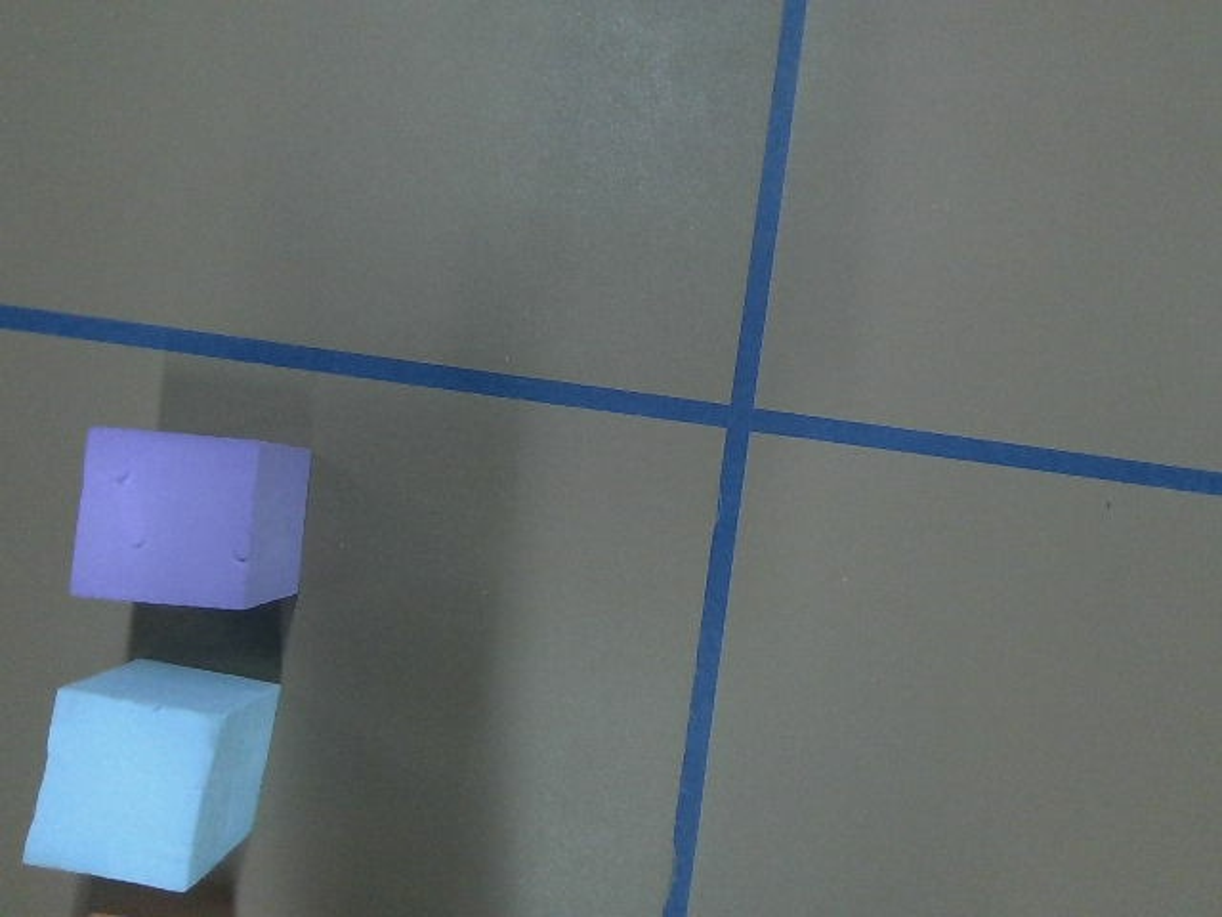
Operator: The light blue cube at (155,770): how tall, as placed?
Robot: roughly 2.5 inches
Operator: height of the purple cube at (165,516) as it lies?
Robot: roughly 2.4 inches
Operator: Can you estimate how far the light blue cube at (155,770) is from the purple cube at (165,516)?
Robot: roughly 3.5 inches
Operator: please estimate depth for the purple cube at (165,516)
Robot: roughly 12.3 inches
